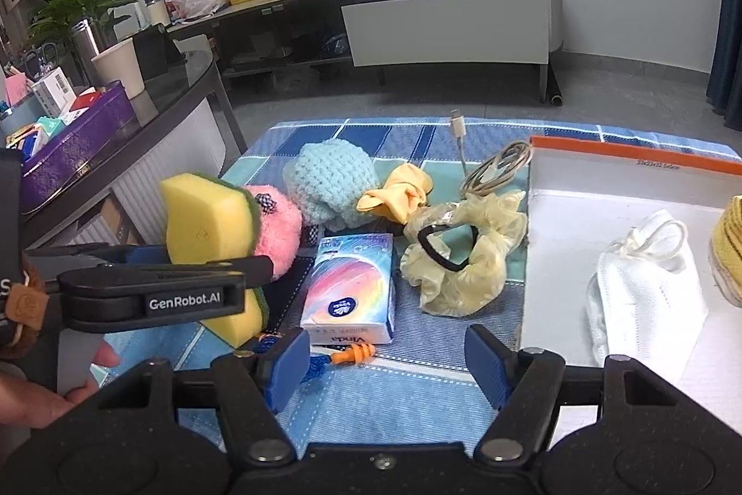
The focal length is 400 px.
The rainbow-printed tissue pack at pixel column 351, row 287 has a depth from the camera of 21.1 centimetres.
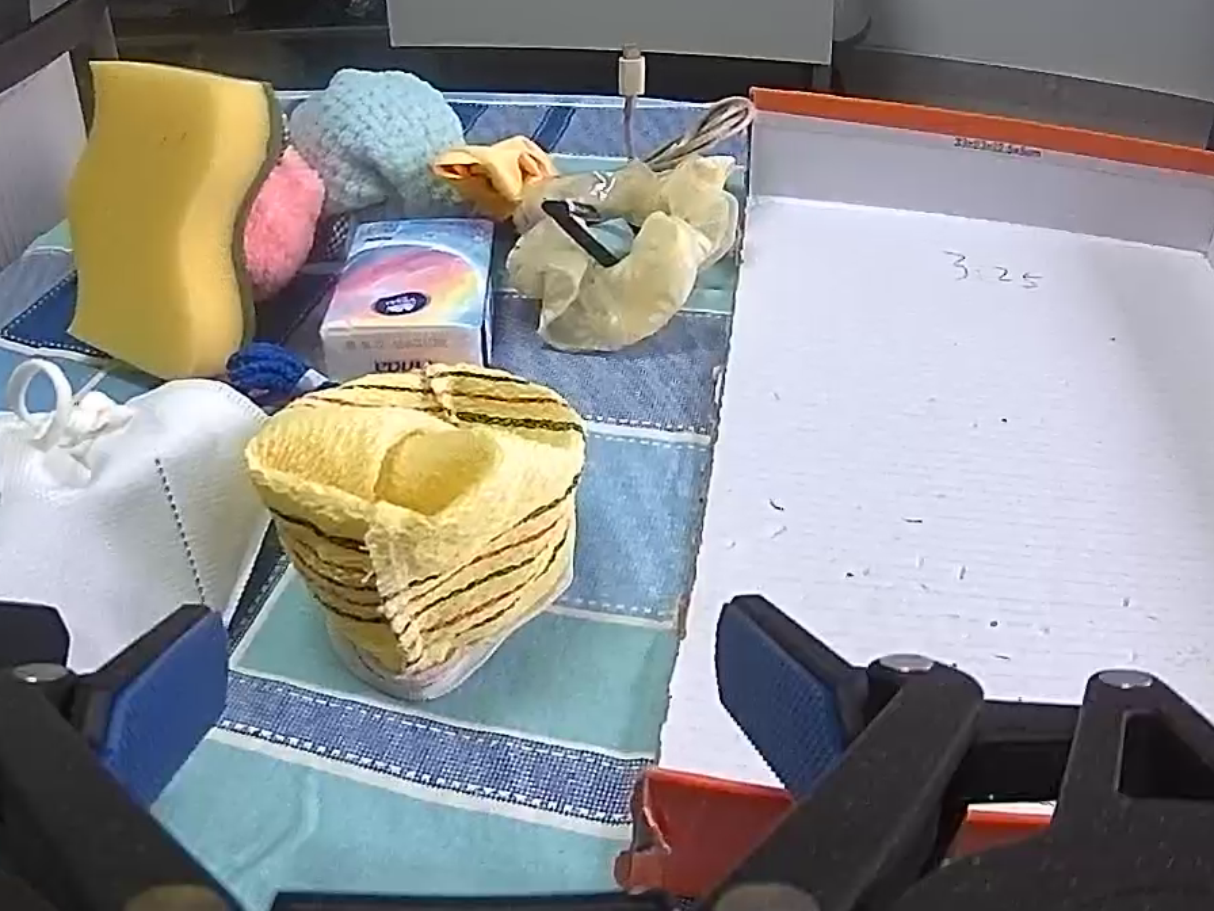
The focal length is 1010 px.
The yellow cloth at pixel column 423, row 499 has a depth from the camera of 17.9 centimetres.
